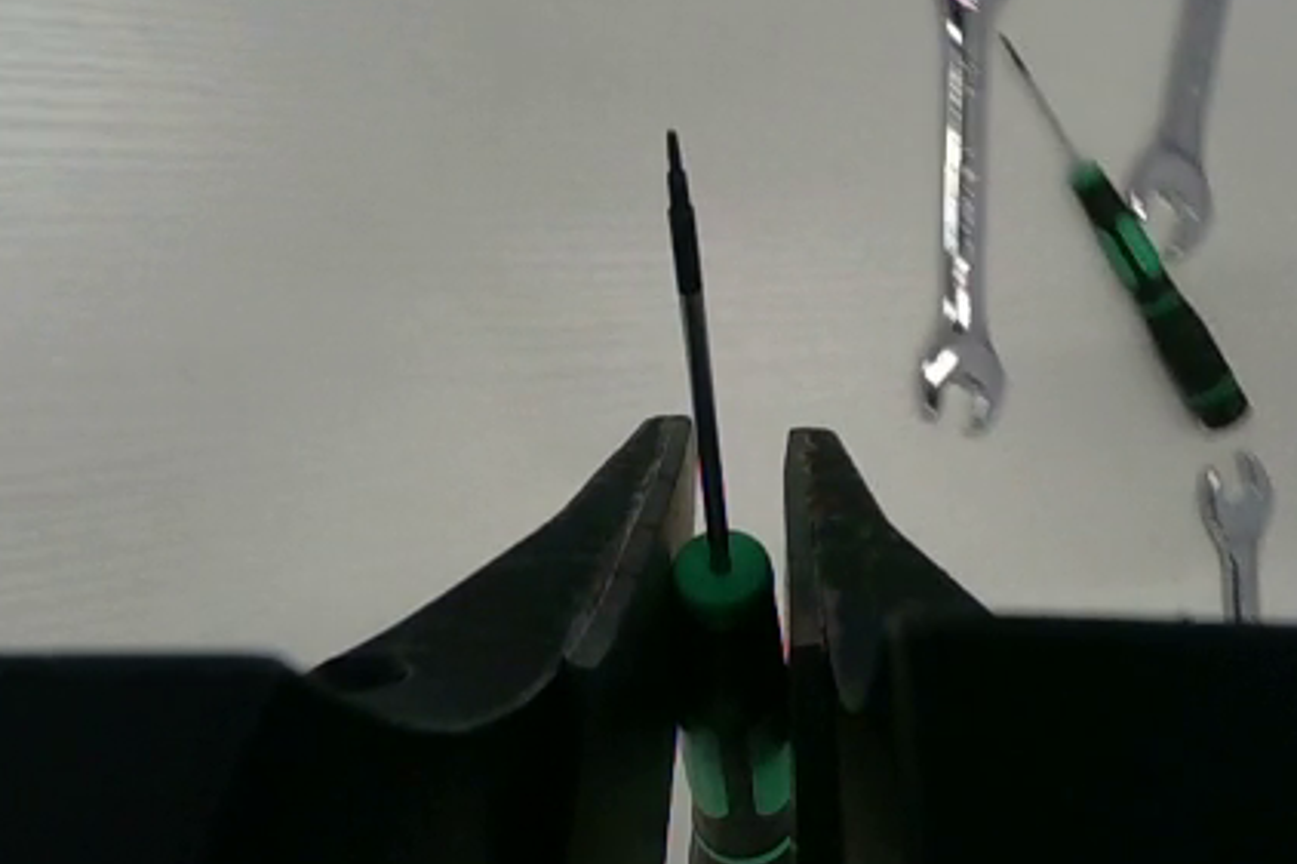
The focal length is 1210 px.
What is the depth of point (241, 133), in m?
0.267
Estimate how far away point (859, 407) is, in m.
0.337
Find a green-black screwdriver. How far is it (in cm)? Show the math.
Location: (736, 760)
Endpoints: (674, 581), (772, 575)
Span in the image = sqrt((772 - 674)**2 + (581 - 575)**2) = 98 px
Real span ~ 1.0 cm
Distance = focal length * real span / span in the image = 1210 * 1.0 / 98 = 12.3 cm
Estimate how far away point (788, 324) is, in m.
0.328
